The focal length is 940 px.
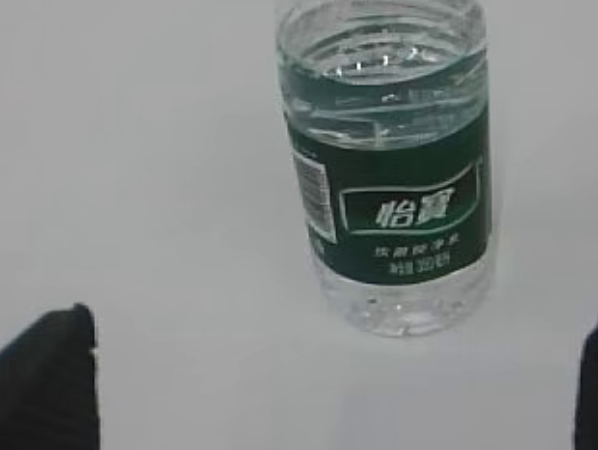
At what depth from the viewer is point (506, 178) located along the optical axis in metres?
0.370

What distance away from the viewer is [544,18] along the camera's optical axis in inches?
17.80

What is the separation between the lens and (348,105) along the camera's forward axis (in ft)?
0.852

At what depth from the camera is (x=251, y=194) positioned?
1.262 ft

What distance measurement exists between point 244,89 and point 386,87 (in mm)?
193

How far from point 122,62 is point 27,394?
15.43 inches

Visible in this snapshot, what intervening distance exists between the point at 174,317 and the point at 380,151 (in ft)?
0.371

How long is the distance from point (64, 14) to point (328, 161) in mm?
296

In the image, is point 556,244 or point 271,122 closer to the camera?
point 556,244

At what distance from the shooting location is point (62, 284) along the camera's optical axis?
1.184 feet

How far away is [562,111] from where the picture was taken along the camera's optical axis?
0.397 metres

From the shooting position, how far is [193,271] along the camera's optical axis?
1.170ft

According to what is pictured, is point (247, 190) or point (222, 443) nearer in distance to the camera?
point (222, 443)

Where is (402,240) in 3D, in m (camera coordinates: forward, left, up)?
(0.288, -0.031, -0.005)

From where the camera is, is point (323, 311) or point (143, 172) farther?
point (143, 172)

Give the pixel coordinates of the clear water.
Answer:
(384, 58)

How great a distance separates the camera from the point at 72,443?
11.0 cm

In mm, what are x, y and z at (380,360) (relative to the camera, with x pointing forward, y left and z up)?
(314, -27, -44)
